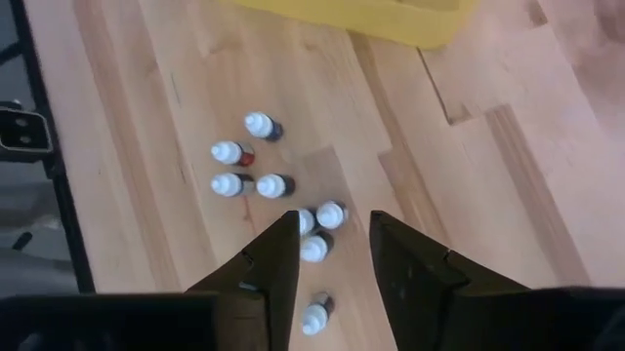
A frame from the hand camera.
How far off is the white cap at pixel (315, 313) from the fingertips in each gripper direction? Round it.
Left: 1 cm, down: 12 cm, forward: 8 cm.
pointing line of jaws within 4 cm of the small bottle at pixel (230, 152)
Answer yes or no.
No.
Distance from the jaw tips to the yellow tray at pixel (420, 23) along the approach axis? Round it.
13 cm.
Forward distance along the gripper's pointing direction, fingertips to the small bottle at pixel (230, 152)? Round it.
14 cm.
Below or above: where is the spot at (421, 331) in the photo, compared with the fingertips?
Below.
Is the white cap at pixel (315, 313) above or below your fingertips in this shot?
Below.
